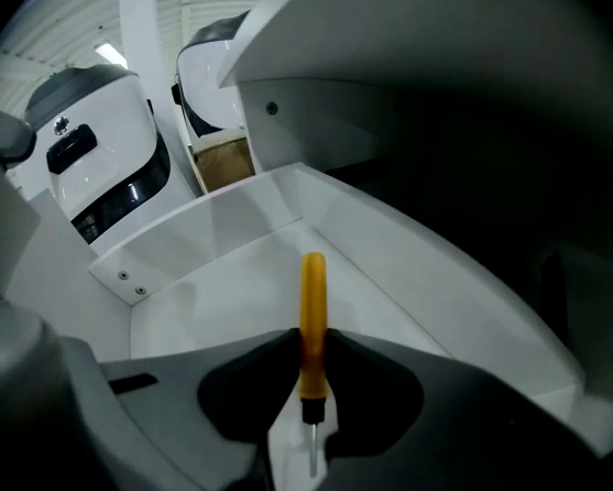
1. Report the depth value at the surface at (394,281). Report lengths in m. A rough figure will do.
0.14 m
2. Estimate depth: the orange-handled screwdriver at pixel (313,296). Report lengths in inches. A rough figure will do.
4 in
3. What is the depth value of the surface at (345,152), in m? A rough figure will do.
0.26 m
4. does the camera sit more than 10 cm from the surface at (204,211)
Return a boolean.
True
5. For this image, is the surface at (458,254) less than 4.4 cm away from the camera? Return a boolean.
False
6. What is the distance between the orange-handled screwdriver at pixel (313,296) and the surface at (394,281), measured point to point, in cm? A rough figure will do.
8 cm
